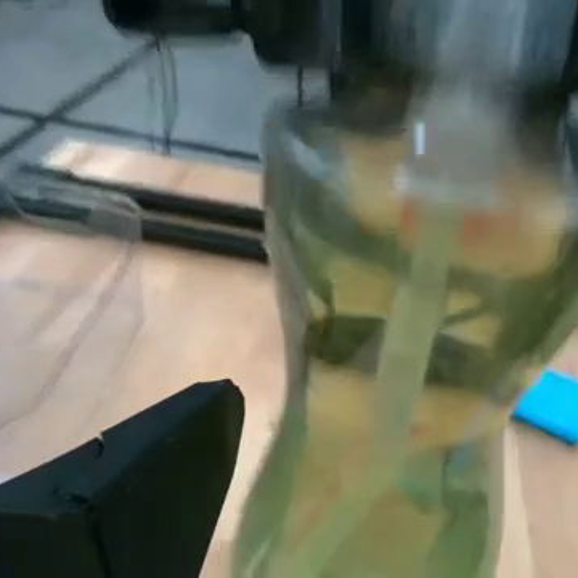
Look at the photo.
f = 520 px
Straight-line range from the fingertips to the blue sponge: 37.5 cm.
